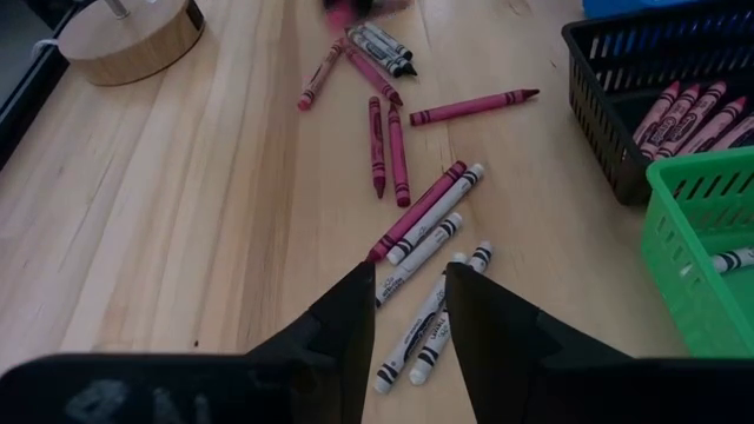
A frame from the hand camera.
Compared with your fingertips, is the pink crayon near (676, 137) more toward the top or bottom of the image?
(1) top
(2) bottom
1
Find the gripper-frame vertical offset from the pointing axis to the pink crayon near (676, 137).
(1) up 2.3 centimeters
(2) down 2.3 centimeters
1
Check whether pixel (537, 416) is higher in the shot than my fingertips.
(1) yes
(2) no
2
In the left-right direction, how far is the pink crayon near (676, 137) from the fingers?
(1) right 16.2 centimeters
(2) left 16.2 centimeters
1
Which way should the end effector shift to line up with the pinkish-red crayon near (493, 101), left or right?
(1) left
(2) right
2
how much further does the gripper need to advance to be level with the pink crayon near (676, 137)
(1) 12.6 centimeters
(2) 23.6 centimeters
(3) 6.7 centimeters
1
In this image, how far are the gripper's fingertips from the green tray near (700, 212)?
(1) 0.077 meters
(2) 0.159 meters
2
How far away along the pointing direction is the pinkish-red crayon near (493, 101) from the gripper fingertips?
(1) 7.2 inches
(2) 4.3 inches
1
